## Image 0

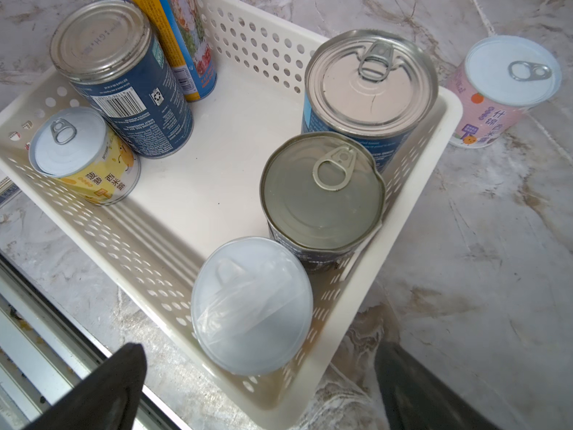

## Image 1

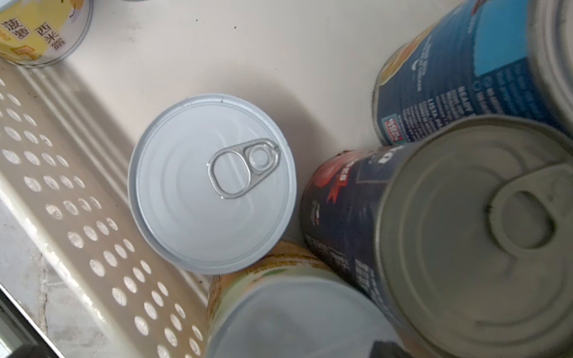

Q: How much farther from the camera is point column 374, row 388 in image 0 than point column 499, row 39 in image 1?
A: 0.078 m.
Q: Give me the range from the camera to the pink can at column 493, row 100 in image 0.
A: 0.232 m.
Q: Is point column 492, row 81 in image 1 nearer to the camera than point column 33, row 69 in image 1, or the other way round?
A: Point column 492, row 81 in image 1.
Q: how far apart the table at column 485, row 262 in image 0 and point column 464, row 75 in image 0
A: 0.161 m.
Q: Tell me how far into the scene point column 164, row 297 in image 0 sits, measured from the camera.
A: 0.176 m.
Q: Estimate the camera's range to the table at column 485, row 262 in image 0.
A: 0.247 m.
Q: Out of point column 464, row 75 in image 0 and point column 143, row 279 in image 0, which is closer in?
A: Point column 143, row 279 in image 0.
